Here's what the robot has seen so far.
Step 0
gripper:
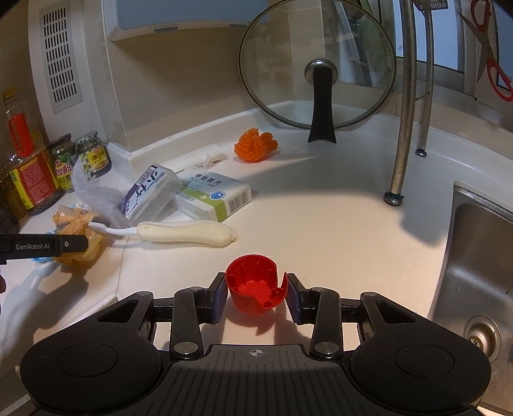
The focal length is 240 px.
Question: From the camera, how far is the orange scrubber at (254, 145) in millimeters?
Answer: The camera is 392 millimetres from the orange scrubber at (254, 145).

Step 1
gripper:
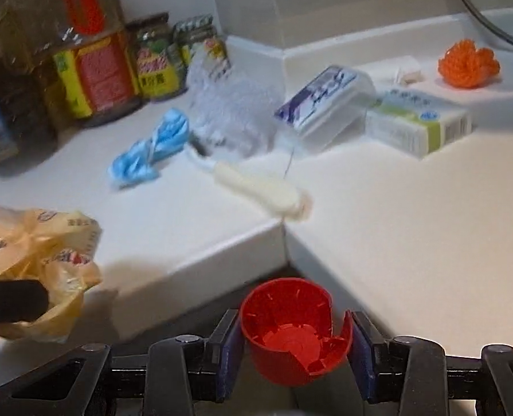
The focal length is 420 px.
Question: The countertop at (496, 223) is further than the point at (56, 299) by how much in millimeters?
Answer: 59 millimetres, approximately.

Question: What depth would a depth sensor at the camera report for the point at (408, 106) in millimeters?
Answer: It's about 364 millimetres away.

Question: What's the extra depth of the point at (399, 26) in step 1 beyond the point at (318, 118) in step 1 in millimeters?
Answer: 156 millimetres, approximately.

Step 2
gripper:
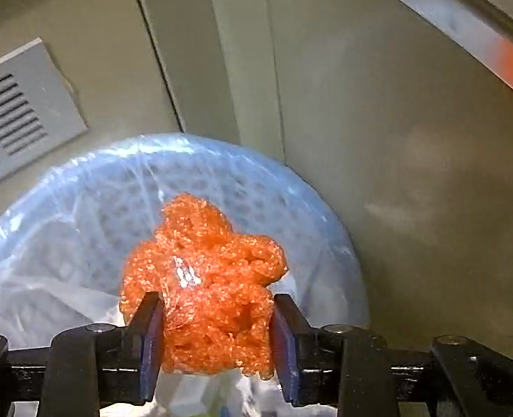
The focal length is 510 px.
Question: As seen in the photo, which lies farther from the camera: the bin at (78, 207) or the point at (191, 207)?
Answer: The more distant is the bin at (78, 207).

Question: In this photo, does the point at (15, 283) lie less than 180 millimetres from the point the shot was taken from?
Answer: no

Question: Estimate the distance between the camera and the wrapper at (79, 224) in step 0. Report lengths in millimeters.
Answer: 224 millimetres from the camera.

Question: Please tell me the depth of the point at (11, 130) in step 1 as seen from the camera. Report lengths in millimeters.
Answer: About 481 millimetres.

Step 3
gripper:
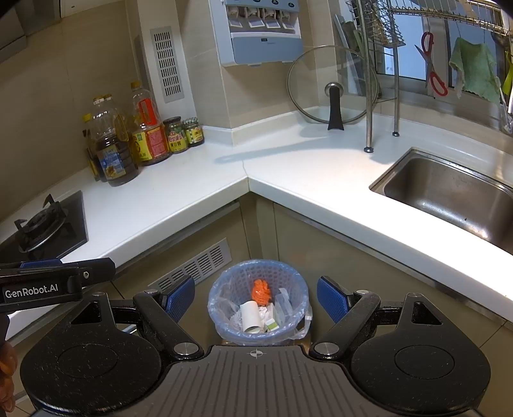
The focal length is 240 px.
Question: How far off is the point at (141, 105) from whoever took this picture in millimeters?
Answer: The point at (141, 105) sits about 642 millimetres away.

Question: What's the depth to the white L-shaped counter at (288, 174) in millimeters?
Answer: Roughly 534 millimetres.

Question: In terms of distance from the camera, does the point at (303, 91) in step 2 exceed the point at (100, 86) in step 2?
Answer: no

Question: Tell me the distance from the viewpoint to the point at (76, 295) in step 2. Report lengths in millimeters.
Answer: Somewhere near 362 millimetres.

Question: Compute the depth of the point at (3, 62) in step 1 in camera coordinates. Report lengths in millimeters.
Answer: Roughly 457 millimetres.

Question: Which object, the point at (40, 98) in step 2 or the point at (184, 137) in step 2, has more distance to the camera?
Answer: The point at (184, 137) in step 2 lies farther out.

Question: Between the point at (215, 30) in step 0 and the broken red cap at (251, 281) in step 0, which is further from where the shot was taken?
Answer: The point at (215, 30) in step 0 is deeper.

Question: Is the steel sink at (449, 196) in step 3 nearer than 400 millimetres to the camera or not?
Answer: no

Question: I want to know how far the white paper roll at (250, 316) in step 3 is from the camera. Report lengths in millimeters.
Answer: Depth: 601 millimetres.

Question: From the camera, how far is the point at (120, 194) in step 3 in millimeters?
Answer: Somewhere near 599 millimetres.

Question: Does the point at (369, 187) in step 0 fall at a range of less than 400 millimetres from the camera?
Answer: yes

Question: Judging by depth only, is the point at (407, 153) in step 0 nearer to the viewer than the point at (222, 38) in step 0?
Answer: yes

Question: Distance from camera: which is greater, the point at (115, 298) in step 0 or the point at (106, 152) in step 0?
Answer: It would be the point at (106, 152) in step 0.

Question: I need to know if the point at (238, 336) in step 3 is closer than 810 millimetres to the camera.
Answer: yes

